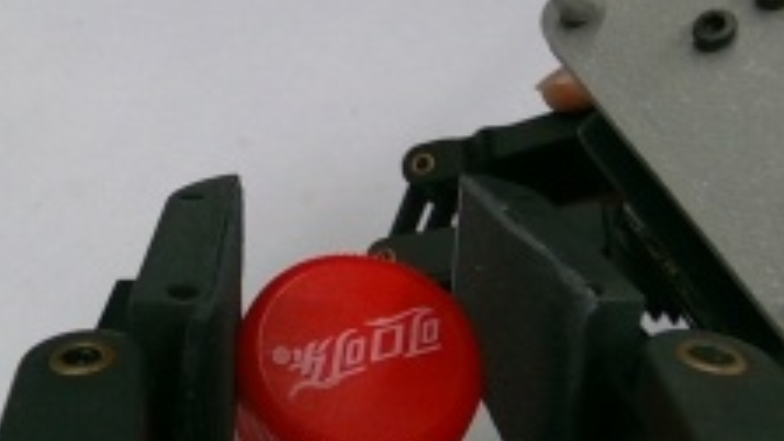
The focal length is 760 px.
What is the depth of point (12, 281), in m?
0.304
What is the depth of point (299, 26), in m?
0.397
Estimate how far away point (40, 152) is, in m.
0.338
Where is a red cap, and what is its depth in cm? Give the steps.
Position in the image: (358, 379)
Endpoints: (241, 398), (475, 411)
Size in the image = √((475 - 241)² + (411 - 398)²) = 234 px
Physical size ≈ 3.0 cm
Distance from the camera = focal length × physical size / size in the image = 760 × 3.0 / 234 = 9.7 cm
